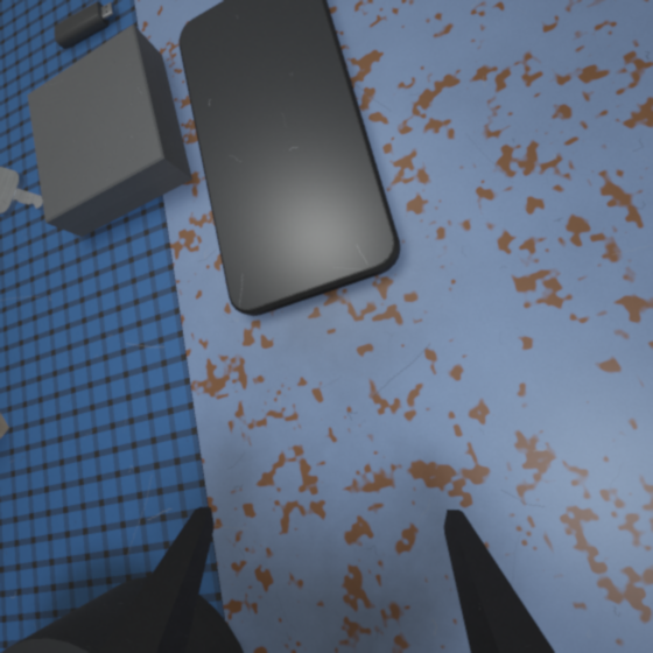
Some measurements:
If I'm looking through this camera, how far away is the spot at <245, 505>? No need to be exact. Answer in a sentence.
In this image, the depth of the spot at <245, 505> is roughly 175 millimeters.
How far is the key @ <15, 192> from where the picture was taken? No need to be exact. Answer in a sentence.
The camera sees the key @ <15, 192> at a depth of 243 millimeters.
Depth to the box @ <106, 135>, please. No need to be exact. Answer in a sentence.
From the viewpoint of this photo, the box @ <106, 135> is 199 millimeters away.
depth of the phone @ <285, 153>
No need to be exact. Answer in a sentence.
The phone @ <285, 153> is at a depth of 182 millimeters.
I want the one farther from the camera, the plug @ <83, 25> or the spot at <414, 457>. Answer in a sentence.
In this photo, of the plug @ <83, 25> and the spot at <414, 457>, the more distant one is the plug @ <83, 25>.
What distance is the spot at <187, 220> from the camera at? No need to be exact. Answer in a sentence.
From where the picture was taken, the spot at <187, 220> is about 205 millimeters away.
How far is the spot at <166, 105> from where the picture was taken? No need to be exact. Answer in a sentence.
The photo places the spot at <166, 105> at a depth of 207 millimeters.
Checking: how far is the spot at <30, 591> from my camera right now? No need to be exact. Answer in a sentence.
The spot at <30, 591> appears at a camera distance of 204 millimeters.
